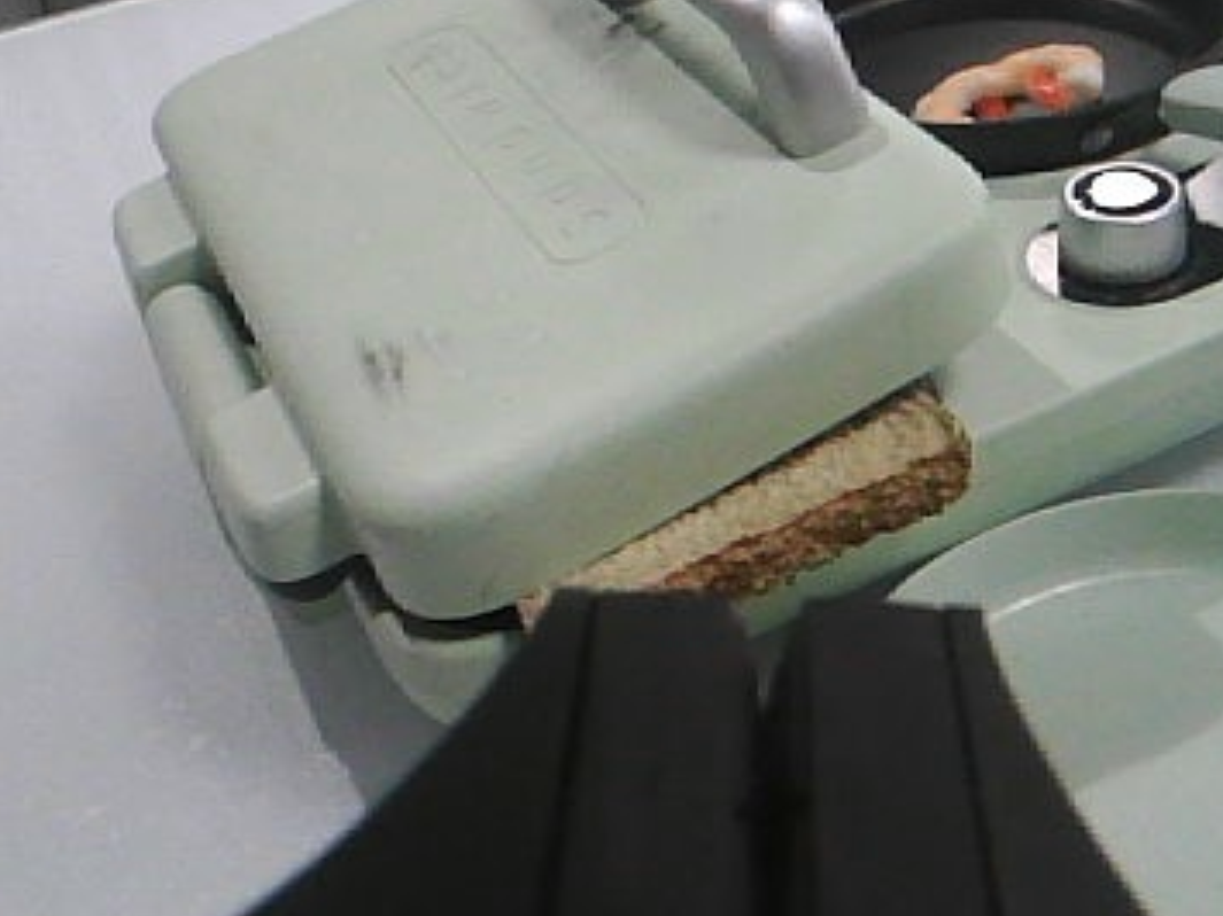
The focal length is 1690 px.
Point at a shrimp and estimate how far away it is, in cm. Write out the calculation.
Pixel: (1062, 74)
Edges: (925, 94), (1103, 71)
Apparent size = √((1103 - 925)² + (94 - 71)²) = 179 px
True size ≈ 5.8 cm
Distance from the camera = focal length · true size / apparent size = 1690 · 5.8 / 179 = 54.8 cm
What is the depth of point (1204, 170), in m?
0.490
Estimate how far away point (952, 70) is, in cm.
57.1
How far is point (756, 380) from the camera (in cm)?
36.8
